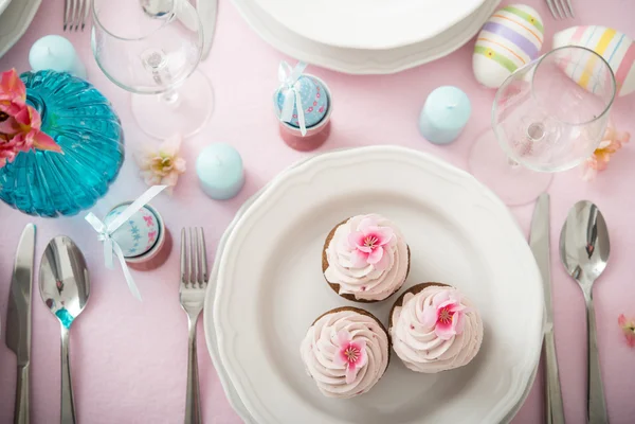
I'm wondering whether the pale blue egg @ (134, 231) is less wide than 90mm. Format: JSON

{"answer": true}

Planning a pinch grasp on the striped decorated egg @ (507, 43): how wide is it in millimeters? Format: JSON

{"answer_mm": 46}

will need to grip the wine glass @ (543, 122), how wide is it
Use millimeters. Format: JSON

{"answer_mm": 83}

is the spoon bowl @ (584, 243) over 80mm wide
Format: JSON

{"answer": false}

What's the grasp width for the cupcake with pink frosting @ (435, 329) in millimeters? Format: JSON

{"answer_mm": 66}

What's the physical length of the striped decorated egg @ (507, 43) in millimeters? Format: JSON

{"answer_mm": 71}

